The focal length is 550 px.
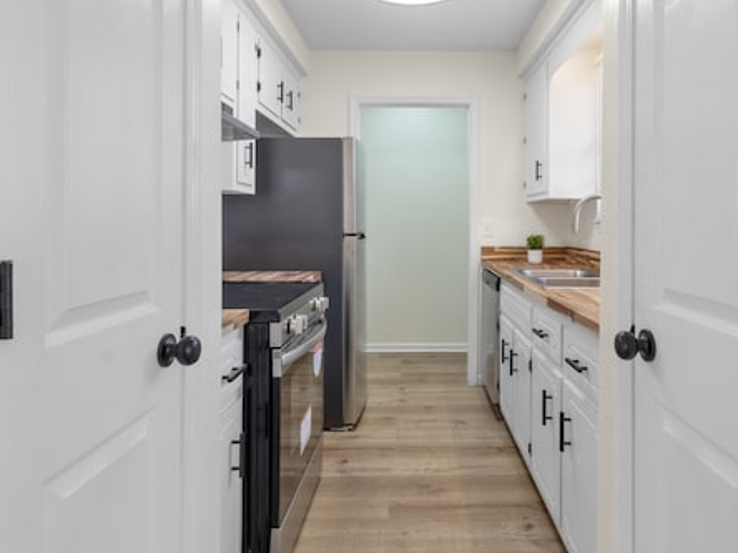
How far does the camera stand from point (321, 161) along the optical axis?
2964 millimetres

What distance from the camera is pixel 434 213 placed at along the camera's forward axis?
5.08 m

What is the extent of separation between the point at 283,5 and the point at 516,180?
1.95 meters

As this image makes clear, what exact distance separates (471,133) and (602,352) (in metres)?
2.89

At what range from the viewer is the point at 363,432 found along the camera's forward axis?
124 inches

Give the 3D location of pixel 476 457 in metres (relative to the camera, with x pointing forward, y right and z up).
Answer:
(2.76, 0.54, -0.90)

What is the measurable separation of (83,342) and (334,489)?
74.3 inches

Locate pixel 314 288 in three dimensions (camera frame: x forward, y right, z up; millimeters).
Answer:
(2339, -221, -45)

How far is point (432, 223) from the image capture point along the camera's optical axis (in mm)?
5090

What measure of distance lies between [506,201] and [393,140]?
1.53 metres

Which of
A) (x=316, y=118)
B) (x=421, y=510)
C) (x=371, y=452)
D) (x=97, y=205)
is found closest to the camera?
(x=97, y=205)

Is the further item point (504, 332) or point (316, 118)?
point (316, 118)

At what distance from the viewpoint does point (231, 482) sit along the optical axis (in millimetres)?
1619

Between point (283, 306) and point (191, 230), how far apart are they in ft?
2.18

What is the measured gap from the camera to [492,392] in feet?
11.3

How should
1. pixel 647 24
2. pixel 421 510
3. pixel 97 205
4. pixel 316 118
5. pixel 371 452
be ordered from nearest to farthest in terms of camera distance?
pixel 97 205
pixel 647 24
pixel 421 510
pixel 371 452
pixel 316 118

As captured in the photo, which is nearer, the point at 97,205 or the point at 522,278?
the point at 97,205

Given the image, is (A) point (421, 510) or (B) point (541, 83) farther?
(B) point (541, 83)

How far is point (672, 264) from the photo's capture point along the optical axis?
3.17 feet

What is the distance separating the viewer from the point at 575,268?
11.3ft

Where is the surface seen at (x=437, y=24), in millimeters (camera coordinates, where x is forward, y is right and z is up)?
(3320, 429, 1566)

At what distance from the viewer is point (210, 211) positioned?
4.00 feet

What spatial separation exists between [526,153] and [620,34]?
274 centimetres
